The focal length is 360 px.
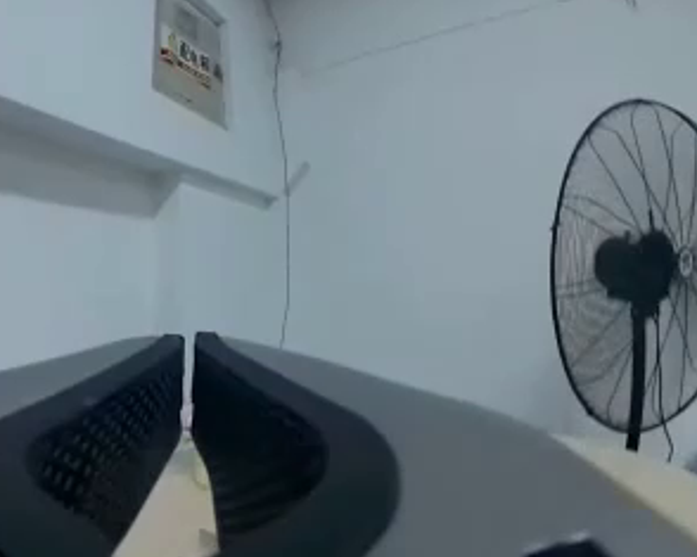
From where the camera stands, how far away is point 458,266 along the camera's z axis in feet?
5.221

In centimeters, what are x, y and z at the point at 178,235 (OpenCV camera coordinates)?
(-50.9, -11.3, 102.2)

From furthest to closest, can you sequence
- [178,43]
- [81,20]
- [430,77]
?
[430,77] → [178,43] → [81,20]

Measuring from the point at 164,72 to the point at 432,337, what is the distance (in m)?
1.462

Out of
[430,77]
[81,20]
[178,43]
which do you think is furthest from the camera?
[430,77]

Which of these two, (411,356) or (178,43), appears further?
(411,356)

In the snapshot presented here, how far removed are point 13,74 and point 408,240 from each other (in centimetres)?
152.4

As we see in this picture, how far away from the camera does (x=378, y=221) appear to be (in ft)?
5.410

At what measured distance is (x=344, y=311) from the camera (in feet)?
5.587

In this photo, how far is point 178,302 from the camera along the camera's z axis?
103.4 cm

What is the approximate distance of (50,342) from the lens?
0.685 m

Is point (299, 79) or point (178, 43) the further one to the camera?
point (299, 79)

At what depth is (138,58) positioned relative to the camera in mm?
738

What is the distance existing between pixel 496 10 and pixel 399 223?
109.5 cm

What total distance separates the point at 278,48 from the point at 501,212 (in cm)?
137.5

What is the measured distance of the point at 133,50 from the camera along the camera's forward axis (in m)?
0.719

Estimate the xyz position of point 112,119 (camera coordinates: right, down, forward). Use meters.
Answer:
(-0.549, -0.363, 0.667)

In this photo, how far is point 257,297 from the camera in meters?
1.509

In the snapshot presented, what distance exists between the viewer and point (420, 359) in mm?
1646

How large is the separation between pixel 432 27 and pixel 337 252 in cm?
115.9

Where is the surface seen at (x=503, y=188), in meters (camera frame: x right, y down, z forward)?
(0.654, -0.334, 1.527)

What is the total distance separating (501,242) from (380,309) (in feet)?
1.840

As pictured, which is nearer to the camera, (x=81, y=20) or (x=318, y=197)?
(x=81, y=20)
